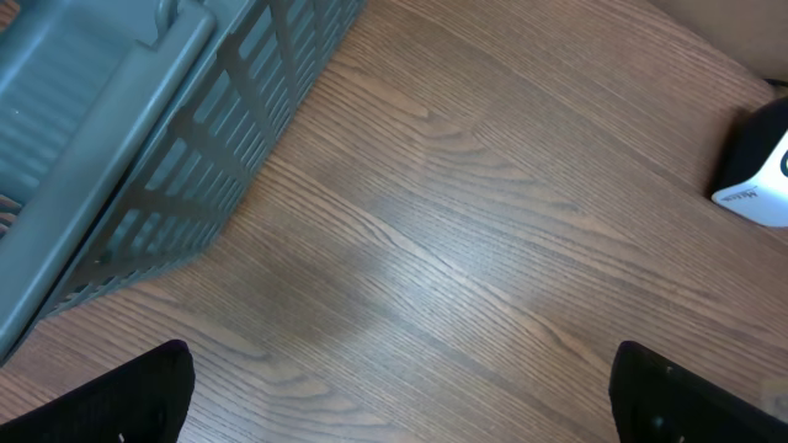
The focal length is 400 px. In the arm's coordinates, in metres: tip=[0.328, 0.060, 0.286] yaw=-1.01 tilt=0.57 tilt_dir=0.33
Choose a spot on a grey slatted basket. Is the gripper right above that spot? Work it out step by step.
Grey slatted basket: at (118, 208)
Where the gripper would land: (349, 288)
Error right in the image ≈ -0.096 m
Error up in the image ≈ 0.043 m
Image right, in the arm's axes = (cos(yaw), sin(yaw)) = (cos(-1.01), sin(-1.01)) = (0.532, -0.847)
Image up, in the arm's axes = (-sin(yaw), cos(yaw)) = (0.847, 0.532)
Move = error right · image right + error up · image up = -0.096 · (0.532, -0.847) + 0.043 · (0.847, 0.532) = (-0.015, 0.104) m
New position = tip + move = (0.328, 0.060) + (-0.015, 0.104) = (0.313, 0.164) m
Distance to move = √((-0.015)² + 0.104²) = 0.105 m
Lined up (within 0.02 m)? 0.105 ≥ 0.02, so no
